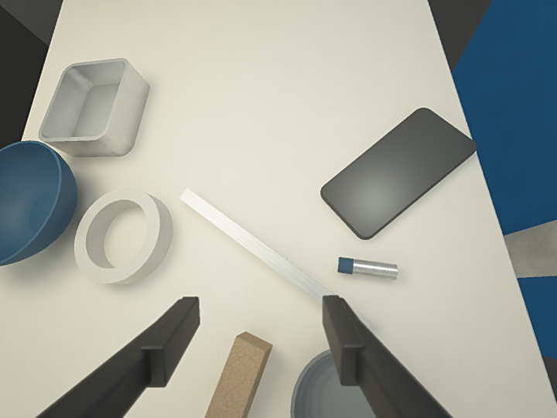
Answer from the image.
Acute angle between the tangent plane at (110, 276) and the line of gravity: 90°
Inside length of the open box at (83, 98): 0.11 m
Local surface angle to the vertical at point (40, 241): 18°
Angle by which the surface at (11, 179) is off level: 55°
